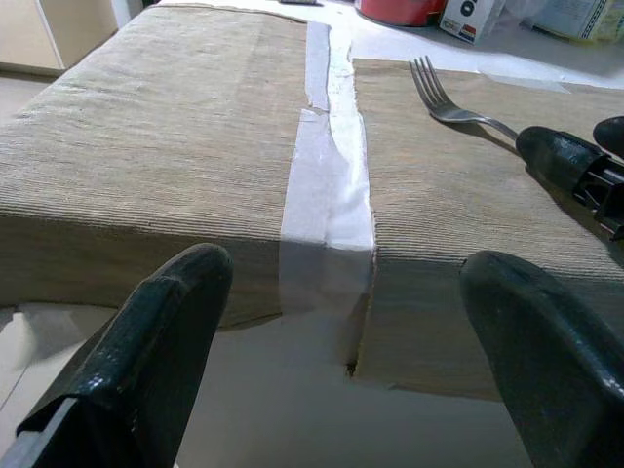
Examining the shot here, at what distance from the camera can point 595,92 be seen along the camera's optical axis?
34.2 cm

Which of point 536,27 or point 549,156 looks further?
point 536,27

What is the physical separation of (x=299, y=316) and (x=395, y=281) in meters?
0.084

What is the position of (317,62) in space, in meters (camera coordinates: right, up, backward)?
(0.003, 0.149, -0.337)

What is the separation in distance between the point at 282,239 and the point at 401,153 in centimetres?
10.6

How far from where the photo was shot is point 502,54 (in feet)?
1.303

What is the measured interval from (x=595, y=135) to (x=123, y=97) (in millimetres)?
310

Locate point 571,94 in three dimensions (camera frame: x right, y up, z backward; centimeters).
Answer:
(22.2, 12.2, -33.5)

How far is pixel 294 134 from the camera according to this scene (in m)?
0.252

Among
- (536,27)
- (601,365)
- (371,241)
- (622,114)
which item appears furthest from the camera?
(536,27)

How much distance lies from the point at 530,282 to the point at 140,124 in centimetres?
24.0

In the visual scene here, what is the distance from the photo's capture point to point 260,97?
0.283 metres

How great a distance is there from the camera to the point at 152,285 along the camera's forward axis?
0.238ft

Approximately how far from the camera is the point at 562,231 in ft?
0.681

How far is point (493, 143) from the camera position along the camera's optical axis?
0.265 metres

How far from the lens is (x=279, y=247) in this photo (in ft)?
0.622

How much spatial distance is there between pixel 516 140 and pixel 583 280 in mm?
105

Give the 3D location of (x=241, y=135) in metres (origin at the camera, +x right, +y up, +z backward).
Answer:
(-0.046, 0.063, -0.245)

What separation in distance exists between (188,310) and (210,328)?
0.63 inches

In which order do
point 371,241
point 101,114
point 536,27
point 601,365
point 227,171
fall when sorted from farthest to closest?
point 536,27, point 101,114, point 227,171, point 371,241, point 601,365

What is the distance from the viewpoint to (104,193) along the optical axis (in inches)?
7.75

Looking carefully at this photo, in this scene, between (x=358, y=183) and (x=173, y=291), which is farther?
(x=358, y=183)

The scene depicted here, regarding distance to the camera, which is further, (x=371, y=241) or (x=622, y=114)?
(x=622, y=114)
